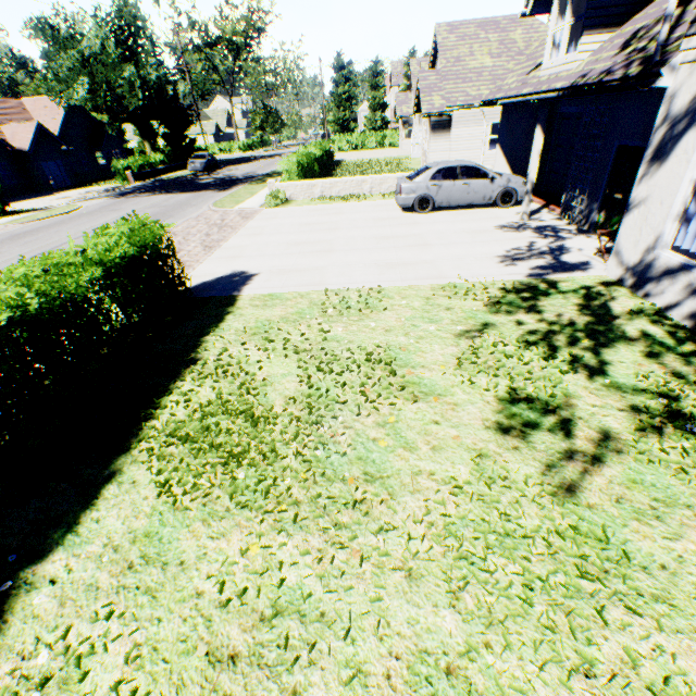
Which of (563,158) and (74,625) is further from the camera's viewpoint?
(563,158)

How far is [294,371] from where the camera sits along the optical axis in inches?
212

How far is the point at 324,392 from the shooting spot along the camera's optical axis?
492 centimetres

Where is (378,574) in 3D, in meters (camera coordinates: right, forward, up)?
(0.25, 2.86, -1.86)

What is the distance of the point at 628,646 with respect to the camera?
2340 mm

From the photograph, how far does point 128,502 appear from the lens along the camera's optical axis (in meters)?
3.65

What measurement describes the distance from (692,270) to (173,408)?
810 cm

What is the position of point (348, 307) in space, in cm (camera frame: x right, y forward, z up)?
(1, 700, 82)

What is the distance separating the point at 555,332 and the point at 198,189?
25.7 meters

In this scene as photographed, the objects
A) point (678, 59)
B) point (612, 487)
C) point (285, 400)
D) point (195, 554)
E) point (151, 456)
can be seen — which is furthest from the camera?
point (678, 59)

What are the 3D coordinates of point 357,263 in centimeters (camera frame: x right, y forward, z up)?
(24, 920, 223)

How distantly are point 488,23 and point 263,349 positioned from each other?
27.0 metres

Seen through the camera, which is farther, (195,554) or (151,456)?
(151,456)

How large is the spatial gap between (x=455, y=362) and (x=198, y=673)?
4.39m

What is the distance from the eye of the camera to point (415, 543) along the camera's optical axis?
3080 millimetres

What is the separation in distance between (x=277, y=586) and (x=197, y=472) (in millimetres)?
1586

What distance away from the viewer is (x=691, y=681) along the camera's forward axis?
7.30 feet

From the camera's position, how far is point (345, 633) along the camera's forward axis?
2.53 metres

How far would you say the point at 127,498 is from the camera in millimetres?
3697

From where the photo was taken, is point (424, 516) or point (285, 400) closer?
point (424, 516)

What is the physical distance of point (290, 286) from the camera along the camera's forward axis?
8.23 m

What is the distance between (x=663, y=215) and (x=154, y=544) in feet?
28.5

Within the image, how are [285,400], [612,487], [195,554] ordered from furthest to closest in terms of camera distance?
[285,400], [612,487], [195,554]
